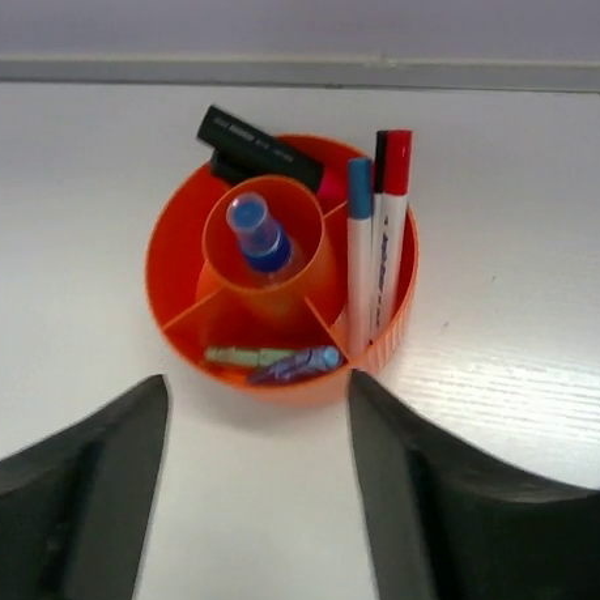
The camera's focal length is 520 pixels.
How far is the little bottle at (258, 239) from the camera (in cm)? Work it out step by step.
Physical span ≈ 2.1 cm
Opposite edges: (241, 250), (281, 226)
Apparent span = √((281 − 241)² + (250 − 226)²) = 47 px
Depth = focal length × physical span / apparent span = 520 × 2.1 / 47 = 23.2 cm
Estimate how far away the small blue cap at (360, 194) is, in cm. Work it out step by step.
Physical span ≈ 2.9 cm
Opposite edges: (360, 157), (360, 218)
Apparent span = 218 − 157 = 61 px
Depth = focal length × physical span / apparent span = 520 × 2.9 / 61 = 24.7 cm
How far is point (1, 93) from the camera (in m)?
0.503
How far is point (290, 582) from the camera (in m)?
0.311
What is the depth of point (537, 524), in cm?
4.4
